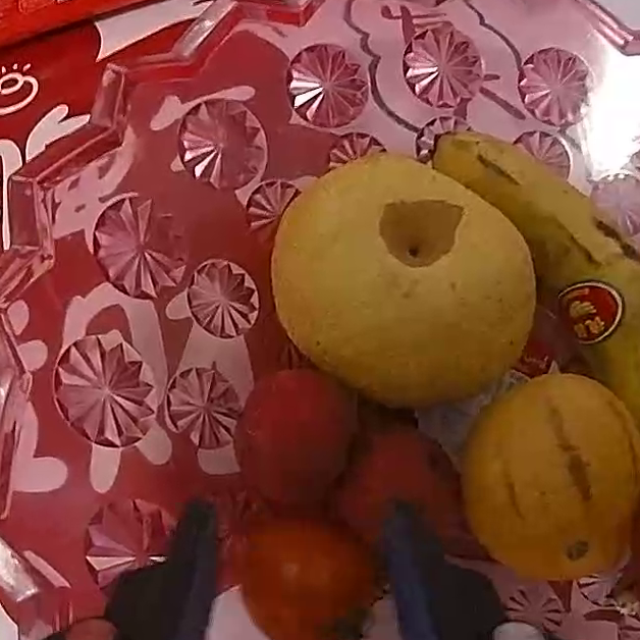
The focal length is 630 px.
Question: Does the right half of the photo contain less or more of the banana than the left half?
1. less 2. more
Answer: 2

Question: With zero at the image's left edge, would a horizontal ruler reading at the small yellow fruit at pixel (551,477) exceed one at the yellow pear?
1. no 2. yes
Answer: 2

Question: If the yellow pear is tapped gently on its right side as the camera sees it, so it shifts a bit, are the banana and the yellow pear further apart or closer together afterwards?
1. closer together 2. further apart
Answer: 2

